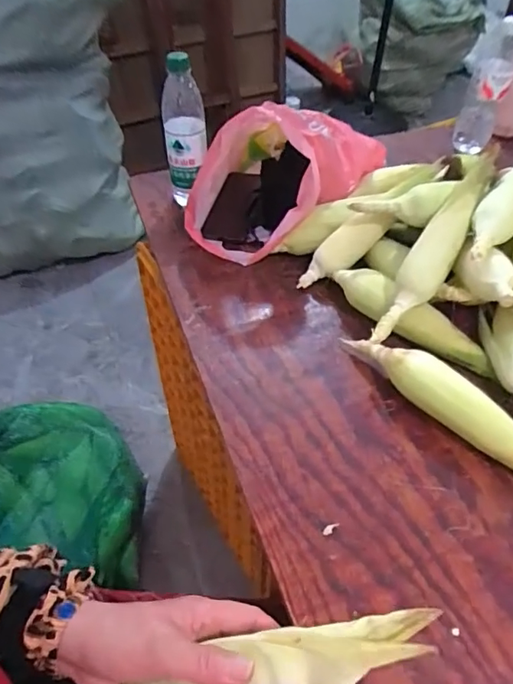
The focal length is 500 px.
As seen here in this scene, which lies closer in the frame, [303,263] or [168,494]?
[303,263]

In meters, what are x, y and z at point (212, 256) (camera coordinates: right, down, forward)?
(-0.068, -0.132, 0.781)

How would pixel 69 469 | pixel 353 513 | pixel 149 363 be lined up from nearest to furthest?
pixel 353 513, pixel 69 469, pixel 149 363

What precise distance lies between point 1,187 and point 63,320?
0.475 meters

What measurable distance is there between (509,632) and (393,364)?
0.272 metres

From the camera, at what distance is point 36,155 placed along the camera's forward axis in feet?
5.477

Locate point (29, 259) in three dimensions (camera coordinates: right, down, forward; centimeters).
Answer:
(-82.0, -29.7, 181.9)

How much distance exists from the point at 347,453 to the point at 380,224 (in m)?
0.325

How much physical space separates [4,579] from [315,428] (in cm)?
33.6

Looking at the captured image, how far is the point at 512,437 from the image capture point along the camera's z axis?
1.681 feet

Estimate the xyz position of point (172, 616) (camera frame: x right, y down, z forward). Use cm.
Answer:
(-5.3, 17.2, 31.5)

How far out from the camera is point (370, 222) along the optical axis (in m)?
0.687

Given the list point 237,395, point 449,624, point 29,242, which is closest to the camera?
point 449,624

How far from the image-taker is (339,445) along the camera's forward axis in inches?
21.55

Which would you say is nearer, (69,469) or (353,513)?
(353,513)

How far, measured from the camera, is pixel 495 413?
1.710ft

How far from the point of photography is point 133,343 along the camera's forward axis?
5.475ft

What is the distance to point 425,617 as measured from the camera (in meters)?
0.265

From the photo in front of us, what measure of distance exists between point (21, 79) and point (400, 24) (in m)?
1.829

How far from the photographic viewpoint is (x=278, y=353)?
63.8 cm

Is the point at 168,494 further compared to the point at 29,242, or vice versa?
the point at 29,242

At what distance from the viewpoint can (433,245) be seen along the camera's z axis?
60.8 cm

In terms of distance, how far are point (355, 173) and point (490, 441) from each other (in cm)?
53.4
